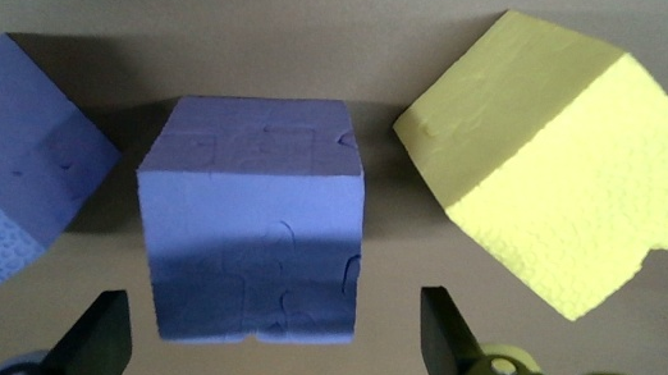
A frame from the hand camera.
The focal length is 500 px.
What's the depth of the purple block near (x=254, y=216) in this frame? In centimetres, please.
about 13.2 centimetres
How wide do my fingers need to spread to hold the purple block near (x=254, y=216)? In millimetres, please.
about 59 millimetres
